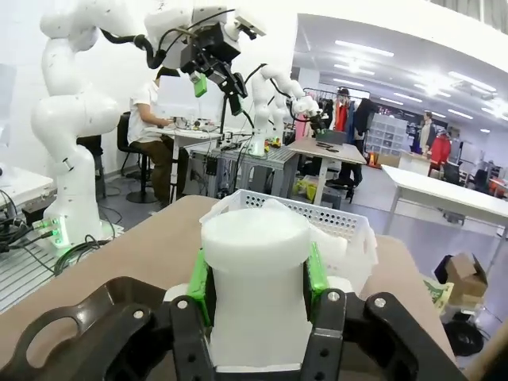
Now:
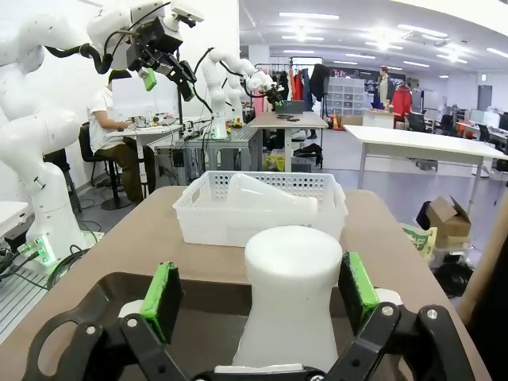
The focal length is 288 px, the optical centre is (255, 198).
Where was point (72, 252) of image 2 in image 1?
[86, 241]
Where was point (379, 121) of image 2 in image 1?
[415, 165]
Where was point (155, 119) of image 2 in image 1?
[197, 123]
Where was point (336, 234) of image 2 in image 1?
[361, 282]
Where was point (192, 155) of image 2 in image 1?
[226, 165]
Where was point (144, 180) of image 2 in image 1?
[174, 181]
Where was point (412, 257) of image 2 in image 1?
[431, 318]
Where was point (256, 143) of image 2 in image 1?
[291, 166]
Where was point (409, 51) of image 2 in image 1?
[456, 100]
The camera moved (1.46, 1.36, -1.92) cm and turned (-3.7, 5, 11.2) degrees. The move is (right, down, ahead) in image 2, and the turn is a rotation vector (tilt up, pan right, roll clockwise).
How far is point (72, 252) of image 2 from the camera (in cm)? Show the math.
Same point in image 1: (86, 241)
Lens distortion: too large to triangulate
Estimated depth ≈ 66.3 cm
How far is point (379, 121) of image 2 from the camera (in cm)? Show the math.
Same point in image 1: (415, 165)
Lens distortion: too large to triangulate
Estimated depth ≈ 457.9 cm
